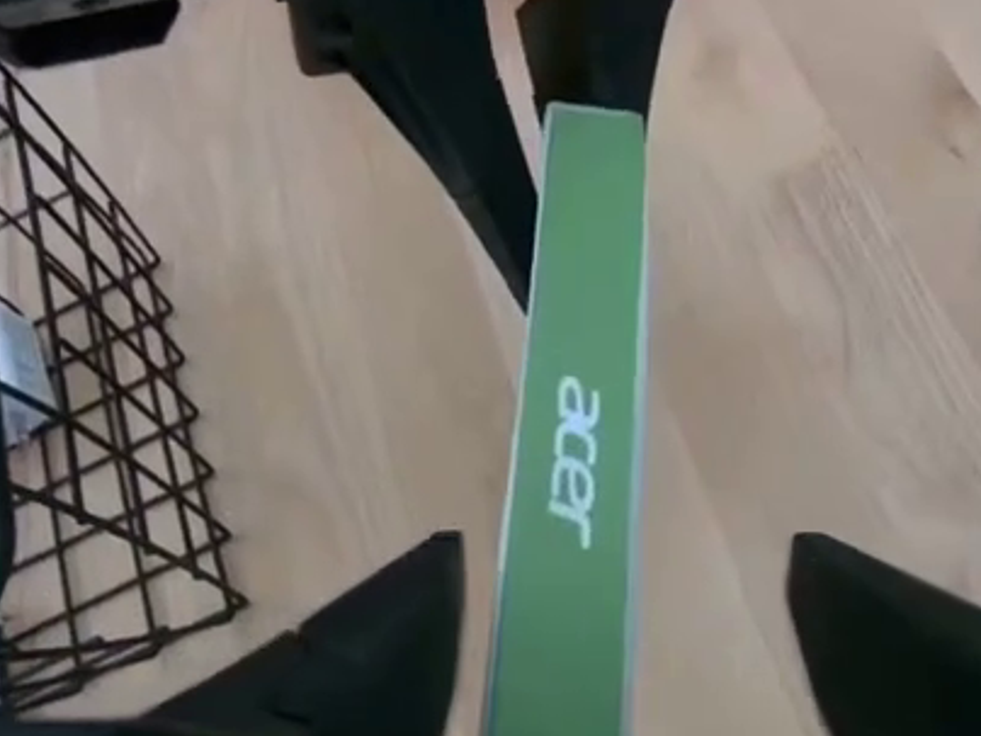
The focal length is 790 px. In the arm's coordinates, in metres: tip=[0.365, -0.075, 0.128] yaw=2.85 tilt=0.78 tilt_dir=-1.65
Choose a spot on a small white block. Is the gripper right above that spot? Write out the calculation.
Small white block: at (20, 363)
Spot straight below the gripper: (625, 563)
Error right in the picture ≈ -0.242 m
Error up in the picture ≈ 0.114 m
Picture right, in the arm's axes = (cos(yaw), sin(yaw)) = (cos(2.85), sin(2.85)) = (-0.958, 0.287)
Picture up, in the arm's axes = (-sin(yaw), cos(yaw)) = (-0.287, -0.958)
Move = error right · picture right + error up · picture up = -0.242 · (-0.958, 0.287) + 0.114 · (-0.287, -0.958) = (0.199, -0.179) m
New position = tip + move = (0.365, -0.075) + (0.199, -0.179) = (0.564, -0.254) m
Distance to move = √(0.199² + (-0.179)²) = 0.268 m
Lined up (within 0.02 m)? 0.268 ≥ 0.02, so no
